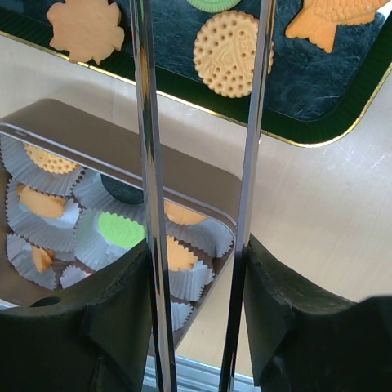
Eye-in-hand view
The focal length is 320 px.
How far from the tips of my gripper is the round disc seen at [233, 43]?
[1] 7 cm [2] 12 cm

[2] 12 cm

Based on this wrist cam shot, is the orange flower cookie seen at [85, 29] left of where the TCP is now?
[1] No [2] Yes

[2] Yes

How far should the end effector advance along its axis to be level with the orange flower cookie seen at [85, 29]?
[1] 6 cm [2] 12 cm

[2] 12 cm

